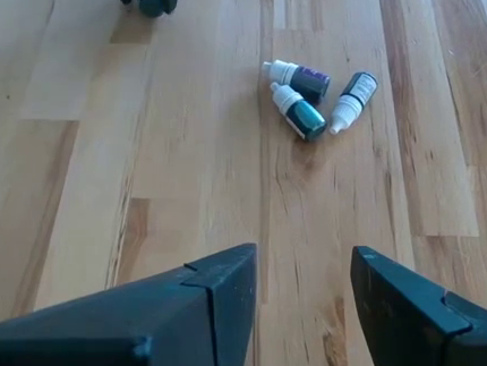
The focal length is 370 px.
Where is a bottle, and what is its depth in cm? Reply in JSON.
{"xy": [361, 87], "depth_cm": 24.9}
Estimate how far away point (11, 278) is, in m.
0.211
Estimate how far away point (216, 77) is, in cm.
27.0
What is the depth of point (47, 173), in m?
0.236
